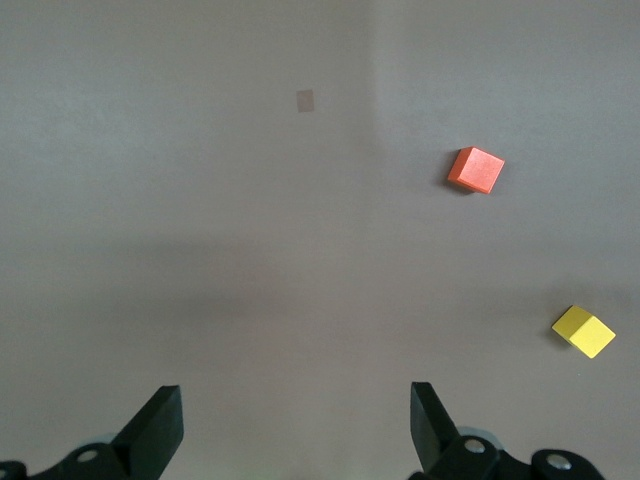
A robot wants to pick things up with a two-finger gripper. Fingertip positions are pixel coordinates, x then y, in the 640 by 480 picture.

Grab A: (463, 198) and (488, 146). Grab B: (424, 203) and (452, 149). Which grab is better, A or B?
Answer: A

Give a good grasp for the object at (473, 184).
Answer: [[472, 137], [473, 201]]

